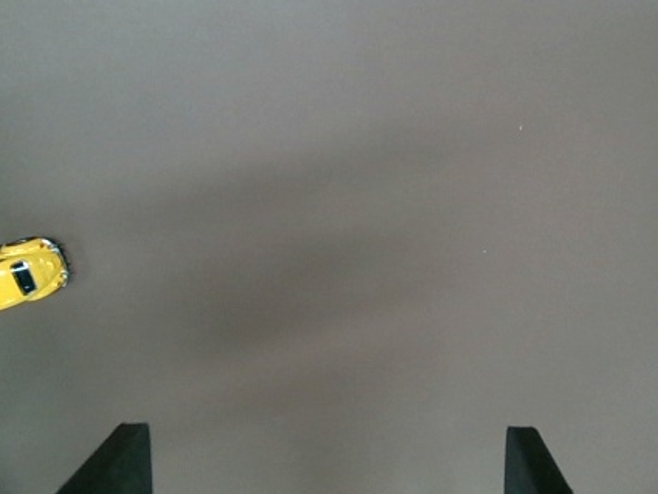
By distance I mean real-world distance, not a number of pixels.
Prompt: Distance from the point at column 570, row 239 to the point at column 649, row 482? No need to be exact. Reply in plain English.
Response: Around 320 millimeters, point to point.

Prompt: Range to the point at column 570, row 239? No need to be exact. Reply in plain English.
Response: Depth: 547 millimeters.

Prompt: Distance of the point at column 254, row 175 from camera < 810 millimeters?
Response: yes

Prompt: The point at column 420, row 5 or the point at column 409, row 356, farther from camera? Reply in plain English.
Response: The point at column 409, row 356 lies farther out.

Prompt: From this vantage point, how far off is the point at column 352, row 82? No need to be exact. Reply in plain English.
Response: Close to 474 millimeters.

Prompt: The point at column 649, row 482 is how far from the camera? No need to be exact. Reply in plain English.
Response: I'd estimate 658 millimeters.

Prompt: Is the point at column 395, row 471 out past 300 millimeters from the camera?
Response: yes

